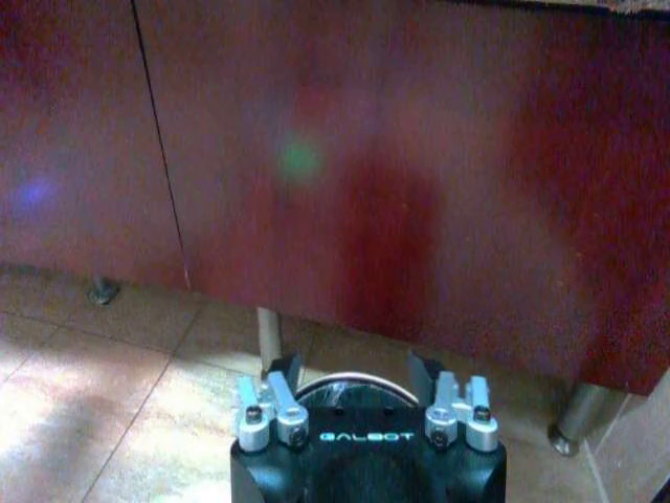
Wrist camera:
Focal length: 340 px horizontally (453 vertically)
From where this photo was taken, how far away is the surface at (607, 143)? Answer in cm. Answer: It's about 40.6 centimetres away.
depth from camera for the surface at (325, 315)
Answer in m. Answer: Roughly 0.601 metres.
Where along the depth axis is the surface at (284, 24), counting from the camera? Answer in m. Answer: 0.411 metres or so.
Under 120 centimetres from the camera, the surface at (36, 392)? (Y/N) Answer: Y.
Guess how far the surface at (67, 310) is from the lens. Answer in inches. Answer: I'd estimate 35.4 inches.
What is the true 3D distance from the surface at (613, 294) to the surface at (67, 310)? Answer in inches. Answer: Looks like 47.1 inches.
